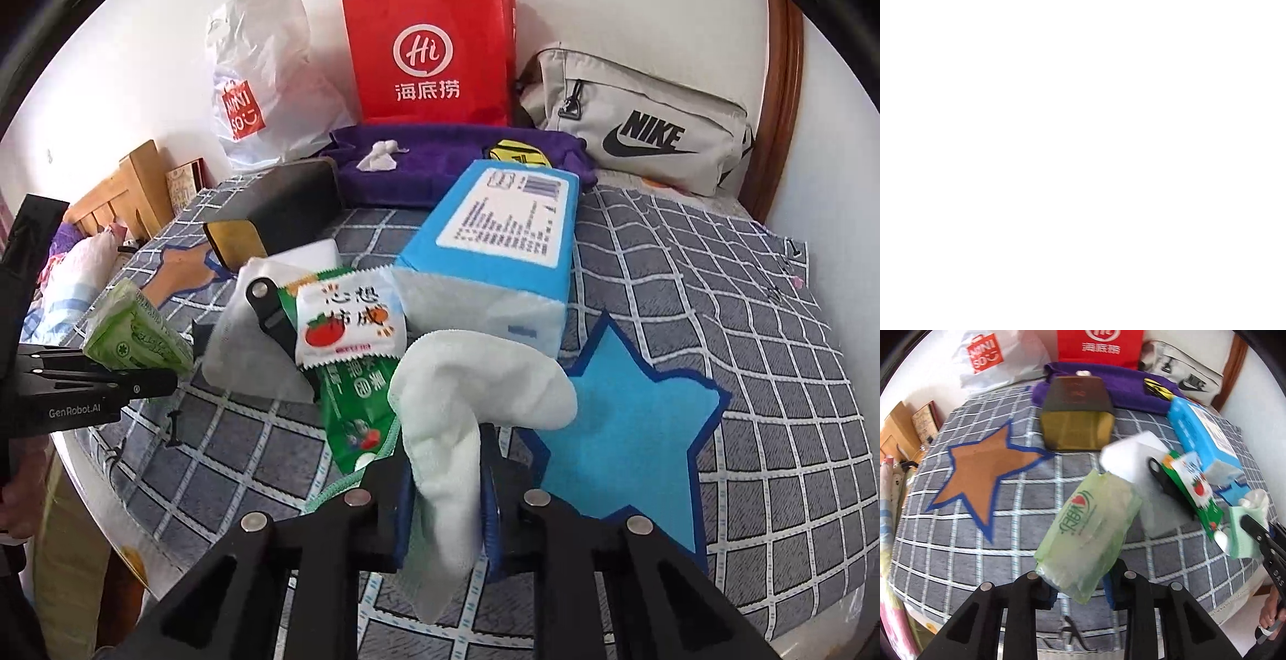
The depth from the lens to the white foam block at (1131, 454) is 14.4 centimetres.
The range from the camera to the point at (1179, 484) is 14.4 centimetres.
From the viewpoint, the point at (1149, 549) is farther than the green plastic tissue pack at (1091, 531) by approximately 7.0 centimetres.
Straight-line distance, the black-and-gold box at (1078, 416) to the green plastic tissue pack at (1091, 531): 12.3 centimetres.
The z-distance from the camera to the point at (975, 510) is 14.7 centimetres.
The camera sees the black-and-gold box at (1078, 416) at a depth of 13.9 centimetres.
